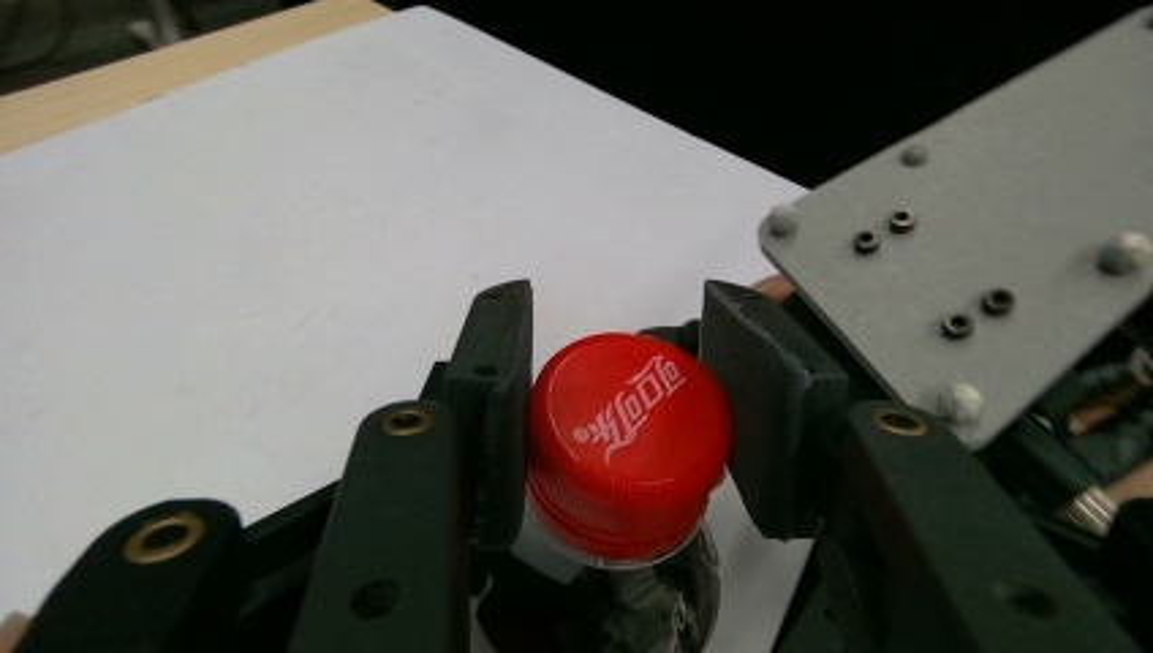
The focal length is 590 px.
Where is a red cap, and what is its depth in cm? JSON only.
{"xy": [626, 442], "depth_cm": 8.5}
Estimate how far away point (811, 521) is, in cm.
8.2
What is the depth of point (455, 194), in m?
0.39
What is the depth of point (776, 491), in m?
0.08
